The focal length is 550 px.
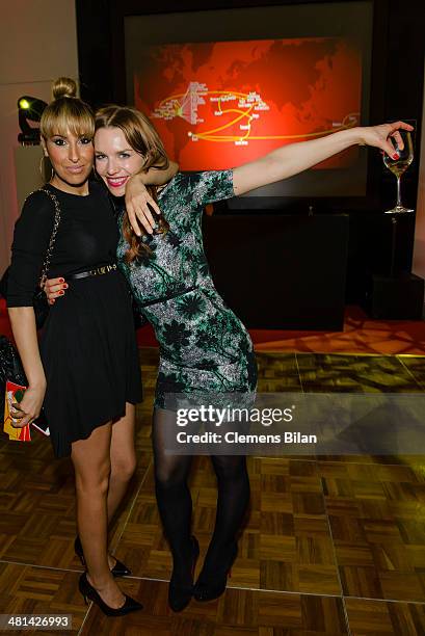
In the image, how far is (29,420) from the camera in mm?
1427

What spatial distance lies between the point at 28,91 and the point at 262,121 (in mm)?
2884

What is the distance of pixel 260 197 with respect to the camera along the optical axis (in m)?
6.17

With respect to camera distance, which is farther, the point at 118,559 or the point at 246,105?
the point at 246,105

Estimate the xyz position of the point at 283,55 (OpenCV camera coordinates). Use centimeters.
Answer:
(75, -278, 580)

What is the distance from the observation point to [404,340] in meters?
4.64

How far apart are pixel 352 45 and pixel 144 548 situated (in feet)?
17.9

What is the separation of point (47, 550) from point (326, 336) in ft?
10.8

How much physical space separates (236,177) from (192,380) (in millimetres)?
584

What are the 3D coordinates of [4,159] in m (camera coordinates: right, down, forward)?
(-2.60, -1.99, 6.86)

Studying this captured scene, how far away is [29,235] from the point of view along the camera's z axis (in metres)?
1.35

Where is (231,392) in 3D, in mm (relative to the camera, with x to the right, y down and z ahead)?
(55, 217, 1596)

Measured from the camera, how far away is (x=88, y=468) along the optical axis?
60.5 inches

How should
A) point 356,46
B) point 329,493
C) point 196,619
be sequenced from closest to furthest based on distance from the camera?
point 196,619 < point 329,493 < point 356,46

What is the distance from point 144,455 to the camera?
273 cm

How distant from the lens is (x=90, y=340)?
1.49 meters

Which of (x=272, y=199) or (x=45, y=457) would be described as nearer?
(x=45, y=457)

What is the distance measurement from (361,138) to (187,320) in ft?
2.17

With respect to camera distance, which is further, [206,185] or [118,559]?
[118,559]

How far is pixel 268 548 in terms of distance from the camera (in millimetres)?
2047

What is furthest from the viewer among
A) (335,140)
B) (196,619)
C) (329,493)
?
(329,493)

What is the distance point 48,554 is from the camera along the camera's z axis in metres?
2.01

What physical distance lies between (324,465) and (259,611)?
1.01 metres
